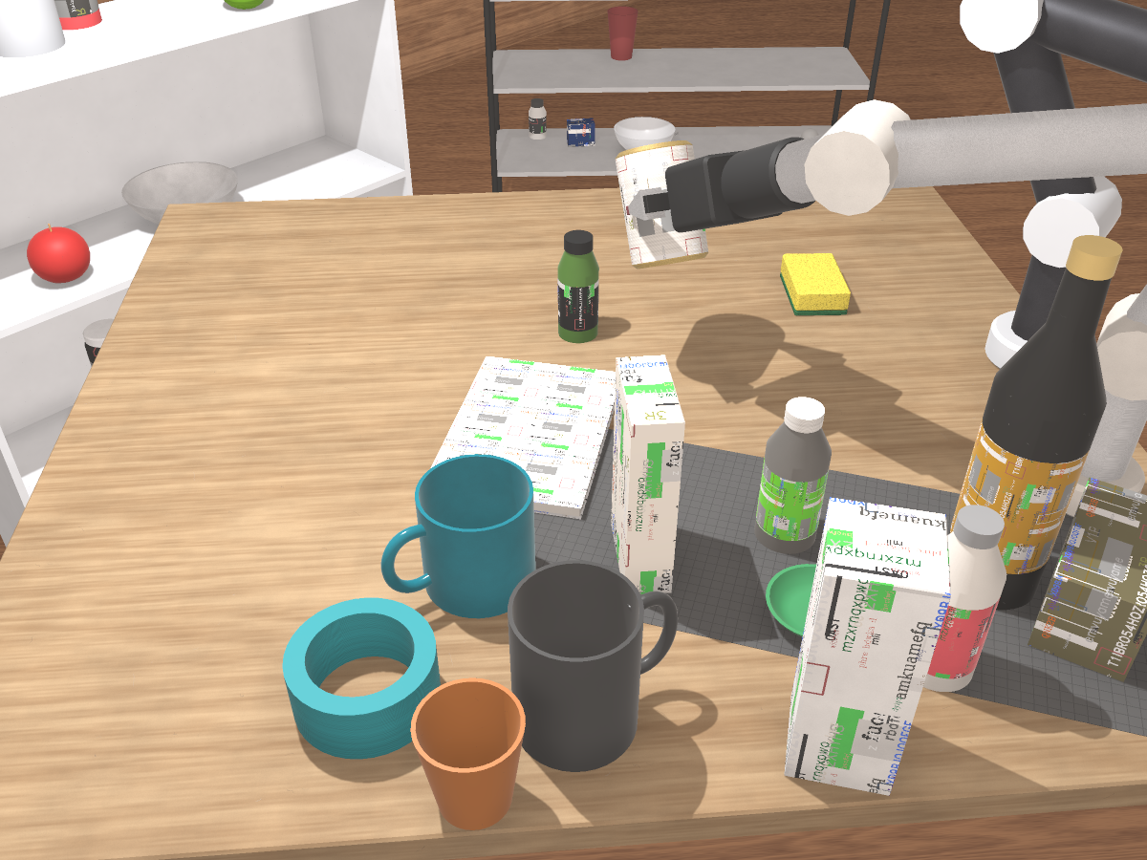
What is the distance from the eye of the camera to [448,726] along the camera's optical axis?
711mm

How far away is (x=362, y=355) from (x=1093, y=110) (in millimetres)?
715

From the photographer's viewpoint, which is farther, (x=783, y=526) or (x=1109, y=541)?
(x=783, y=526)

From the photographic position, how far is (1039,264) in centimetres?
105.5

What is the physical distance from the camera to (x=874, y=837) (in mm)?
1399

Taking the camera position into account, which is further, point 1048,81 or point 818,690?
point 1048,81

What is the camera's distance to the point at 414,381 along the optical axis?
1.101 metres

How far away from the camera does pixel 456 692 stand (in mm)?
701

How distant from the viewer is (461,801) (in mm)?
672

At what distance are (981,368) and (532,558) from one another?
55.3 cm

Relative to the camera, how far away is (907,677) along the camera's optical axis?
25.59 inches

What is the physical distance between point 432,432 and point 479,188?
200.5cm

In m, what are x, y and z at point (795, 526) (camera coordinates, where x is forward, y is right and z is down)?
(0.884, 0.182, 0.079)

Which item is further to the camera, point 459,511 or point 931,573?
point 459,511

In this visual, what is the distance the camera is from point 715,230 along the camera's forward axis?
1.363 metres

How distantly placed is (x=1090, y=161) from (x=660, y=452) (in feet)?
1.169

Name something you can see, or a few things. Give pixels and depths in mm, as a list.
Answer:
- bottle (1043,421): 744 mm
- cup (470,741): 725 mm

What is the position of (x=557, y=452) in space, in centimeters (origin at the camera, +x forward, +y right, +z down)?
(99.0, -1.4, 2.1)
